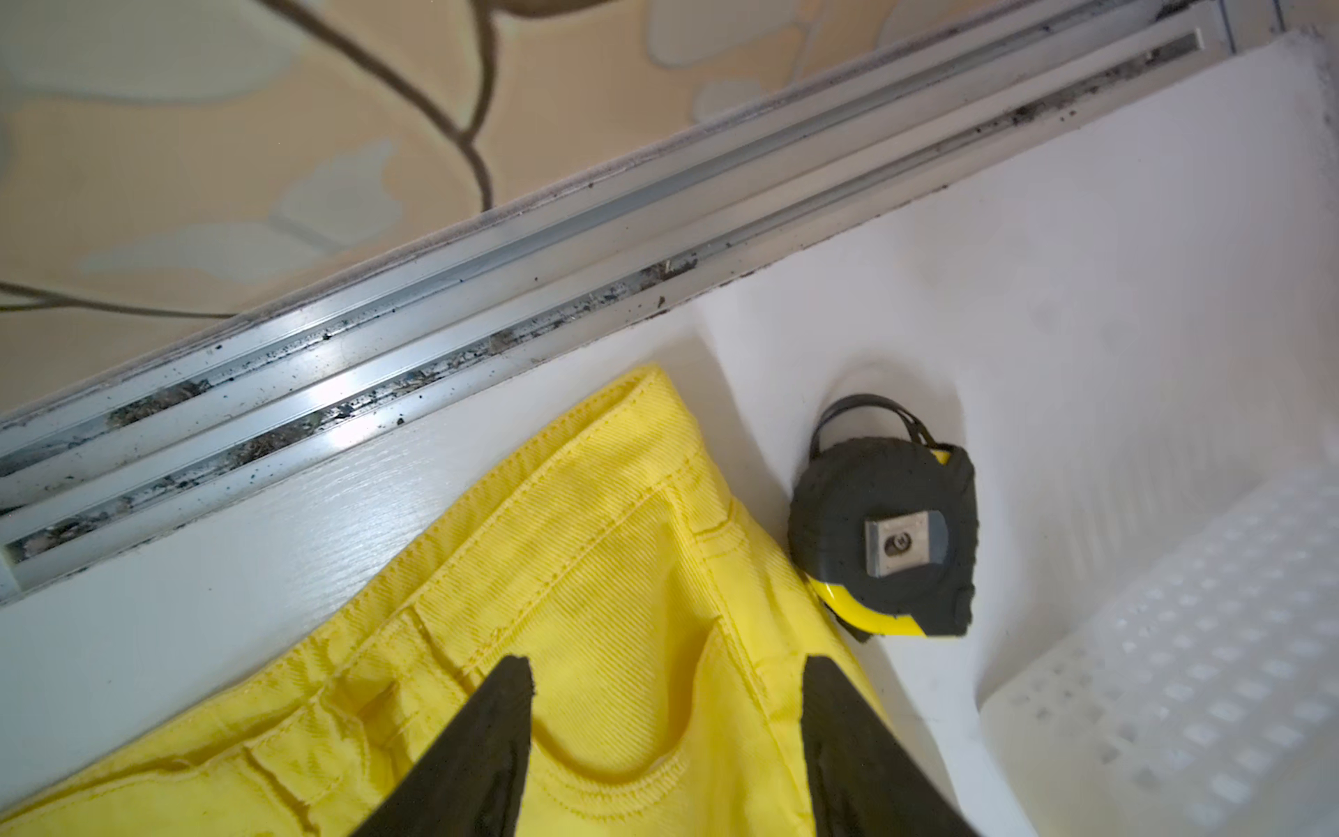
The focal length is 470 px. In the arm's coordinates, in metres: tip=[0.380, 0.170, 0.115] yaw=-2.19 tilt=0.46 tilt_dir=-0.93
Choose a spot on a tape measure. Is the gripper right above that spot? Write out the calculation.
Tape measure: pixel (886, 495)
Going straight down, the gripper lands at: (636, 556)
Offset right in the image ≈ 0.089 m
Offset up in the image ≈ 0.022 m
Image right, in the arm's axes = (cos(yaw), sin(yaw)) = (cos(-2.19), sin(-2.19)) = (-0.580, -0.814)
Image up, in the arm's axes = (-sin(yaw), cos(yaw)) = (0.814, -0.580)
Move = offset right × image right + offset up × image up = 0.089 × (-0.580, -0.814) + 0.022 × (0.814, -0.580) = (-0.034, -0.085) m
Goal = tip + move = (0.380, 0.170) + (-0.034, -0.085) = (0.346, 0.085) m
Distance to move = √((-0.034)² + (-0.085)²) = 0.092 m
Lined up (within 0.02 m)? 0.092 ≥ 0.02, so no
